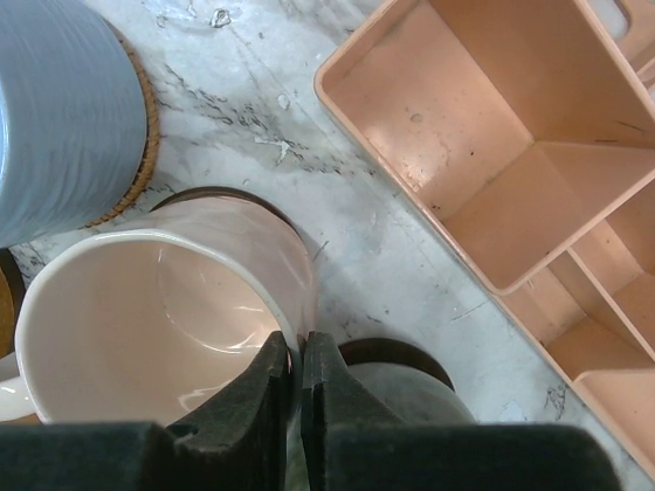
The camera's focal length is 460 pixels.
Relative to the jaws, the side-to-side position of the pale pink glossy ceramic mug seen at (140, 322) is 6.7 cm to the left.
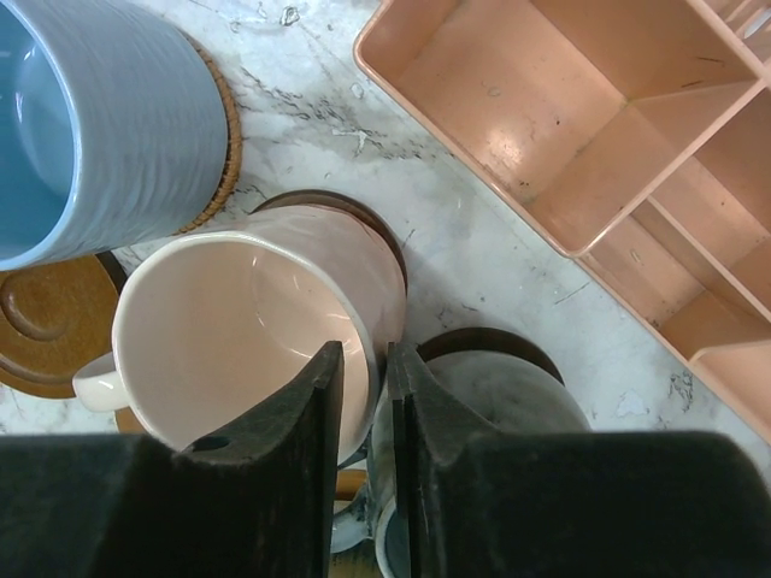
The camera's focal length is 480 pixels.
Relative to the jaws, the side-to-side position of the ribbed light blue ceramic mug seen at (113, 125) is 7.6 cm to the left.
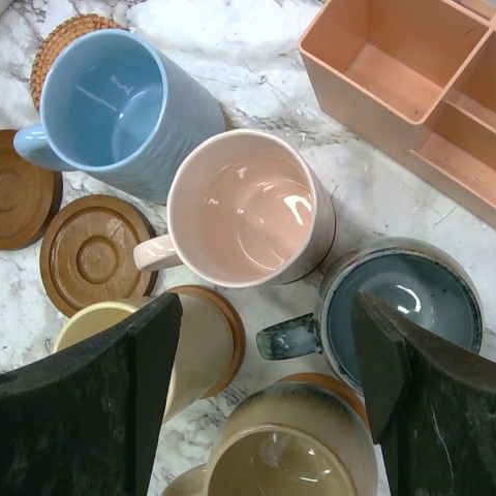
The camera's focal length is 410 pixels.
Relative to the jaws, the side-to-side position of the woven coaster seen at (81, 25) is 16.9 cm to the left.
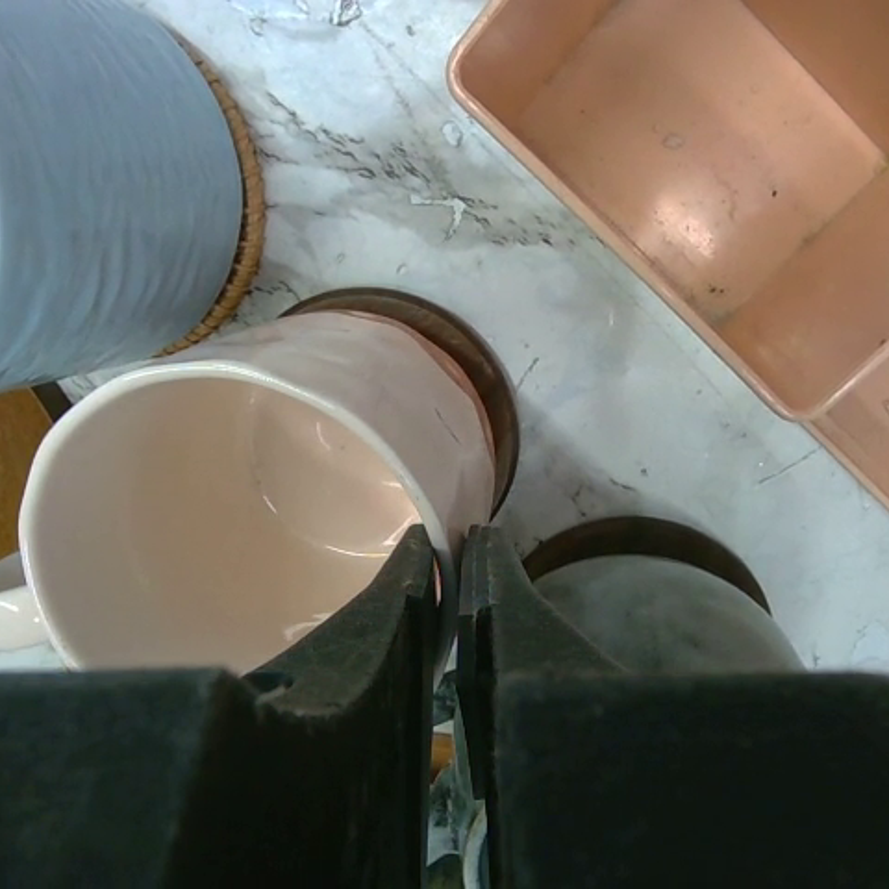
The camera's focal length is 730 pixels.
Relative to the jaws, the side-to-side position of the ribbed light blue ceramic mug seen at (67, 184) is 7.3 cm to the left.
